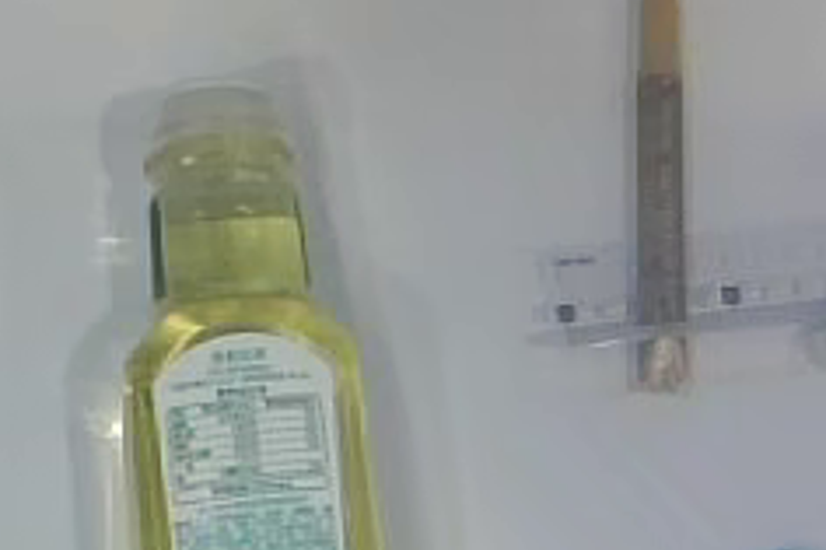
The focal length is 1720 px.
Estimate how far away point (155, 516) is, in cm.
41.4
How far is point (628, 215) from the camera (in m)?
0.516
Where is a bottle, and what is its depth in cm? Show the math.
Location: (243, 387)
Edges: (139, 491), (368, 464)
Apparent size = sqrt((368 - 139)^2 + (491 - 464)^2) = 231 px
True size ≈ 5.6 cm
Distance from the camera = focal length * true size / apparent size = 1720 * 5.6 / 231 = 41.7 cm
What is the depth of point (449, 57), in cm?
52.3
